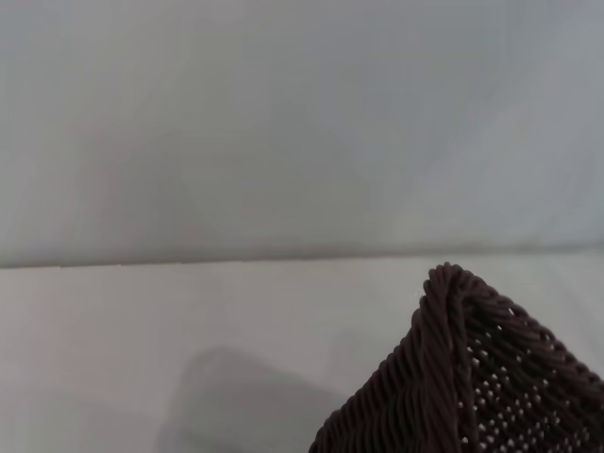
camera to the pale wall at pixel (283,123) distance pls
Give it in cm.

32.0 cm

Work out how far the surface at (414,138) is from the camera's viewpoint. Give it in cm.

35.5 cm

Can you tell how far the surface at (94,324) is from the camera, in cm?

32.9 cm

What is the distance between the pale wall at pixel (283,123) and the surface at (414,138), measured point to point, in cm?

8.7 cm

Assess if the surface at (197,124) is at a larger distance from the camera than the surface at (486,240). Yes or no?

no

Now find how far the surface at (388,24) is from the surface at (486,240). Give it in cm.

22.3 cm

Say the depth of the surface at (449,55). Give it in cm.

31.3 cm

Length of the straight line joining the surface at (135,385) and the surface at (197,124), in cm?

14.3 cm

